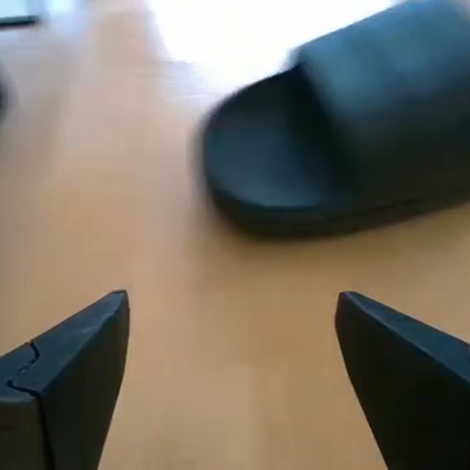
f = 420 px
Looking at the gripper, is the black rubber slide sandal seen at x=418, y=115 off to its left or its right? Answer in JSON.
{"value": "right"}
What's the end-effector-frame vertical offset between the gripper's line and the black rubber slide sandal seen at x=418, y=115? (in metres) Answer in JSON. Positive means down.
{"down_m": -0.045}
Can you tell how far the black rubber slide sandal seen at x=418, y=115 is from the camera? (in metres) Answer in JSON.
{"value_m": 0.163}
